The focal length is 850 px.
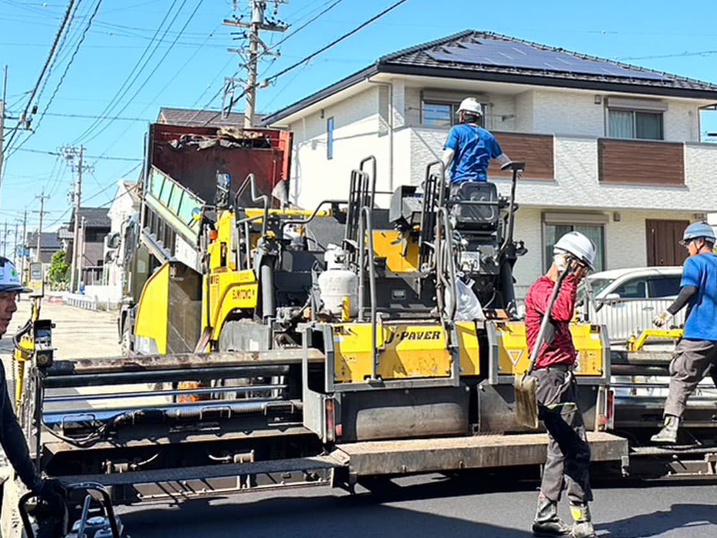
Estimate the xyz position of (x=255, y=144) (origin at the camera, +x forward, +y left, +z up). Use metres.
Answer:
(11.04, 1.35, 1.63)

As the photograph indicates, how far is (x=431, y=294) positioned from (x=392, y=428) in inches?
63.4

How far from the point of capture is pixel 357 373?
5.87 m

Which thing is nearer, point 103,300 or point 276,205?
point 276,205

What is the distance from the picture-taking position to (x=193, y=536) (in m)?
5.29

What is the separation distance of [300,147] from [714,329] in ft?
62.5

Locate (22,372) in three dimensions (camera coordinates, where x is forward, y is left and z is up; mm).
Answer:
(7074, 2883, -886)

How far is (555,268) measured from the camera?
5265 mm

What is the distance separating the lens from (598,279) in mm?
14824

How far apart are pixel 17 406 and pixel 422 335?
3.58 metres

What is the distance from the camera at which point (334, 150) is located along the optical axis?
2251cm

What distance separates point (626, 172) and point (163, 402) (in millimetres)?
14392

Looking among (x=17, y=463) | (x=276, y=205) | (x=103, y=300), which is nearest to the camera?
(x=17, y=463)

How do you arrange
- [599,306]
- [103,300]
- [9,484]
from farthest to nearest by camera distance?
[103,300] → [599,306] → [9,484]

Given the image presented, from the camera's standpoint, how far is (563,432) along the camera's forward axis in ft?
16.9

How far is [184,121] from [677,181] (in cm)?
2126

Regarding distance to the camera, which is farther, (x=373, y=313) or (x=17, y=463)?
(x=373, y=313)

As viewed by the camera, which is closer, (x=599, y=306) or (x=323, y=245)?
(x=323, y=245)

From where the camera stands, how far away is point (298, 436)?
6.03 metres

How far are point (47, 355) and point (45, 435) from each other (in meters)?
0.75

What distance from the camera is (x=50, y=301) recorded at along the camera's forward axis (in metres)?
49.4

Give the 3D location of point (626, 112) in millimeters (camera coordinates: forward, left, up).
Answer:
(21931, -6600, 3872)

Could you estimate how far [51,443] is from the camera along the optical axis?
17.7ft
